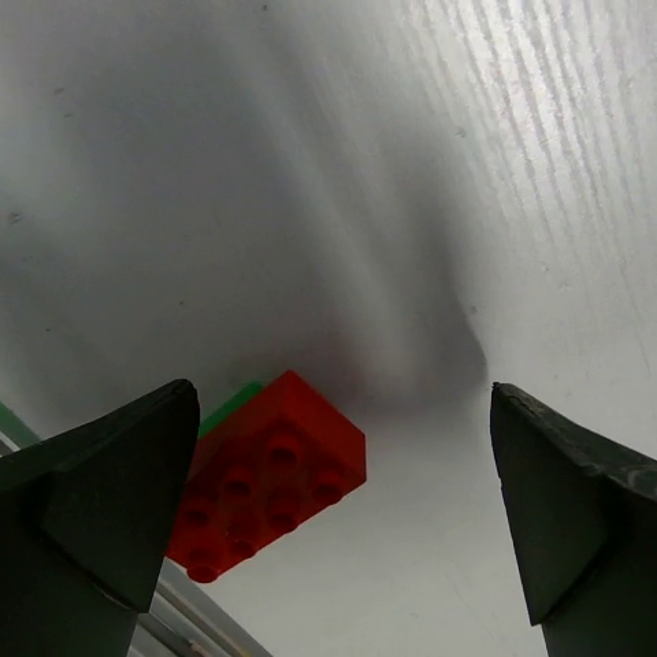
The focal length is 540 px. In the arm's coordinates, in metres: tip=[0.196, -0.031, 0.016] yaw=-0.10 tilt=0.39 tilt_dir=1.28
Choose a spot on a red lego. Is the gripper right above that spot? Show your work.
Red lego: pixel (268, 472)
Spot straight below the gripper: (340, 375)
Gap right in the picture ≈ -0.020 m
Gap up in the picture ≈ -0.012 m
Picture right, in the arm's axes = (cos(yaw), sin(yaw)) = (cos(-0.10), sin(-0.10)) = (0.995, -0.100)
Picture up, in the arm's axes = (-sin(yaw), cos(yaw)) = (0.100, 0.995)
Move = gap right × picture right + gap up × picture up = -0.020 × (0.995, -0.100) + (-0.012) × (0.100, 0.995) = (-0.021, -0.010) m
Goal = tip + move = (0.196, -0.031) + (-0.021, -0.010) = (0.175, -0.041) m
Length of the move = √((-0.021)² + (-0.010)²) = 0.023 m
Lined up (within 0.02 m)? 0.023 ≥ 0.02, so no
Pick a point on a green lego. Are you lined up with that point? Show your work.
Green lego: pixel (237, 403)
Spot straight below the gripper: (340, 375)
Gap right in the picture ≈ -0.030 m
Gap up in the picture ≈ -0.007 m
Picture right, in the arm's axes = (cos(yaw), sin(yaw)) = (cos(-0.10), sin(-0.10)) = (0.995, -0.100)
Picture up, in the arm's axes = (-sin(yaw), cos(yaw)) = (0.100, 0.995)
Move = gap right × picture right + gap up × picture up = -0.030 × (0.995, -0.100) + (-0.007) × (0.100, 0.995) = (-0.031, -0.004) m
Goal = tip + move = (0.196, -0.031) + (-0.031, -0.004) = (0.165, -0.035) m
Length of the move = √((-0.031)² + (-0.004)²) = 0.031 m
Lined up (within 0.02 m)? 0.031 ≥ 0.02, so no
